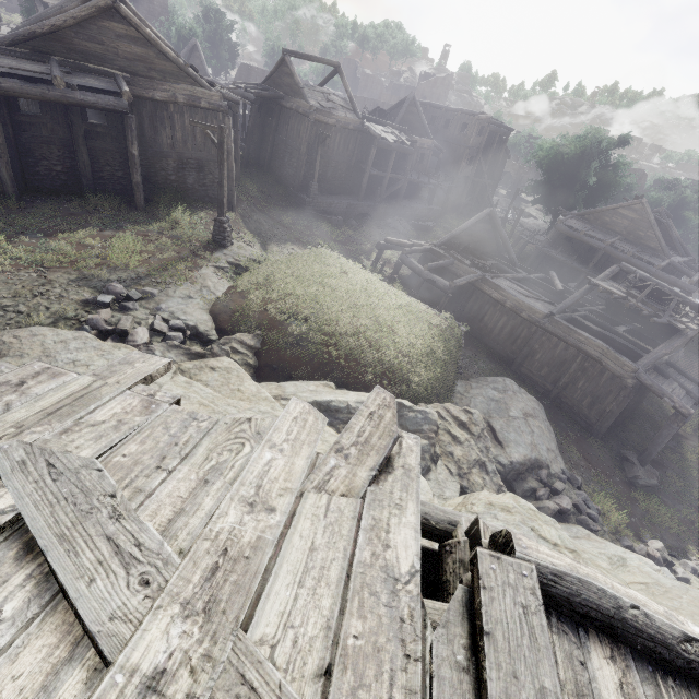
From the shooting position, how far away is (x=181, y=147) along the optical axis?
18.6 meters

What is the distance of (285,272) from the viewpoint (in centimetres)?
1421

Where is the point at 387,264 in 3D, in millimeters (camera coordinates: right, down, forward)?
(2914, -6547, 27031)

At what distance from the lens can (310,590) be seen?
218 cm

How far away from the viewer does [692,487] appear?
53.1 feet

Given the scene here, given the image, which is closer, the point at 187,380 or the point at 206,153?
the point at 187,380

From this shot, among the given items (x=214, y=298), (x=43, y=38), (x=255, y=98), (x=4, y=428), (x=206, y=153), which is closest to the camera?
(x=4, y=428)

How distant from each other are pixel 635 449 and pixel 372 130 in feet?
91.9

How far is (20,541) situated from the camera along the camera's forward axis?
2.05m

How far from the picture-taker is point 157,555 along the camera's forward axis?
2.07 metres

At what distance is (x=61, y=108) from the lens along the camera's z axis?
15.5 metres

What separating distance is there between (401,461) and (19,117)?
21.6 meters

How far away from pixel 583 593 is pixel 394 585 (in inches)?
50.0

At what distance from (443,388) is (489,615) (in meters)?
12.8

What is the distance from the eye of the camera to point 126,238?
575 inches

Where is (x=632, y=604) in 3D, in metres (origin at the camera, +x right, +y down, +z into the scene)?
(1.94, 1.74, 2.39)

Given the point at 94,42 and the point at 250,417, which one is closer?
the point at 250,417

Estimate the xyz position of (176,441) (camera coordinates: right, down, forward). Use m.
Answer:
(-1.49, 0.79, 3.01)

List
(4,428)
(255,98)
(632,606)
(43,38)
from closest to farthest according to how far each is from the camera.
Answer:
(632,606), (4,428), (43,38), (255,98)

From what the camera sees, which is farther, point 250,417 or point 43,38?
point 43,38

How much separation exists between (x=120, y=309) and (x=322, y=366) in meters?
6.51

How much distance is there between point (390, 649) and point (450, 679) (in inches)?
13.2

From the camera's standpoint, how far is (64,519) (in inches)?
83.9
